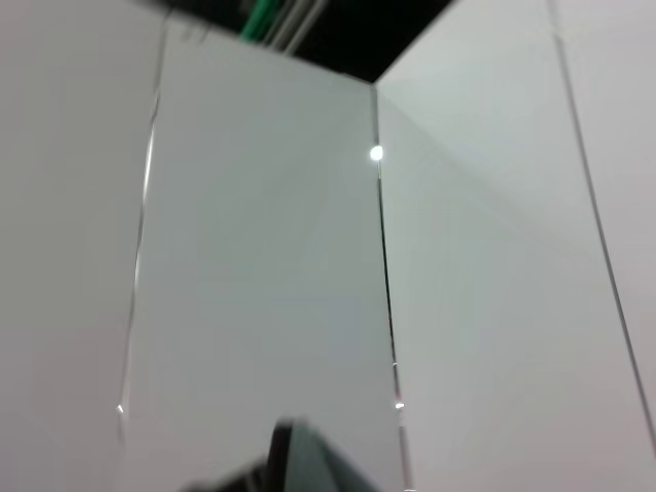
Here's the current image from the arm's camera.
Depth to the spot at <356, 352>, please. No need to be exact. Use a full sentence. The z-distance from the camera to the spot at <356, 352> is 909 mm.
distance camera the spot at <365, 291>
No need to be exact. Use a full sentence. Along the camera's viewing axis, the spot at <365, 291> is 957 mm out.
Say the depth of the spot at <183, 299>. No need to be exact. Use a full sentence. Relative to the camera, the spot at <183, 299> sits at a depth of 828 mm.
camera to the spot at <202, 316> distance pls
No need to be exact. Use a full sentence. From the lens, the spot at <202, 316> is about 831 mm away.
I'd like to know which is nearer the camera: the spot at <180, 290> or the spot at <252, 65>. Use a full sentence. In the comparison between the spot at <180, 290> and the spot at <252, 65>, the closer to the camera is the spot at <180, 290>.
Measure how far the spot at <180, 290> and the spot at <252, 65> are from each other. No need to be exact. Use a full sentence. The distance of the spot at <180, 290> from the spot at <252, 65> is about 415 mm.
